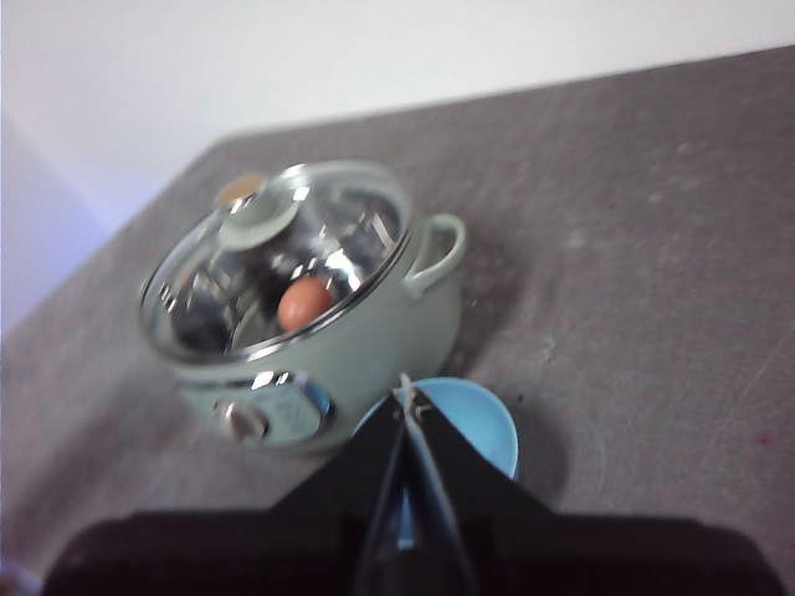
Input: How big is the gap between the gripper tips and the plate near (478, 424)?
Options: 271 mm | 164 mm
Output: 271 mm
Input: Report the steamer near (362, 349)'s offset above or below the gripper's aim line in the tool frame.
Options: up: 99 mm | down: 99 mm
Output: down: 99 mm
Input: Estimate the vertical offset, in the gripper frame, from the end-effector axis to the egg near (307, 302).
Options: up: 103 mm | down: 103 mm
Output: down: 103 mm
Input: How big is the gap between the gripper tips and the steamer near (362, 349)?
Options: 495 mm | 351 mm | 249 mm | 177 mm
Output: 249 mm
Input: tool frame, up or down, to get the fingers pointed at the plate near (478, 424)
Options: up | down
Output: down
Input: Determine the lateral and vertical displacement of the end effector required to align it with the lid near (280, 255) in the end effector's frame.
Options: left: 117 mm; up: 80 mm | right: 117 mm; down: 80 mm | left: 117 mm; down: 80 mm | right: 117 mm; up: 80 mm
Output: left: 117 mm; down: 80 mm
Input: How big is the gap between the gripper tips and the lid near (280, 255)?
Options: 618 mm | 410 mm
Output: 410 mm
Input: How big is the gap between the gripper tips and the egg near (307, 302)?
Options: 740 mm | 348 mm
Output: 348 mm
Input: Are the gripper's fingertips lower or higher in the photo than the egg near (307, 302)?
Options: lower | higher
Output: lower
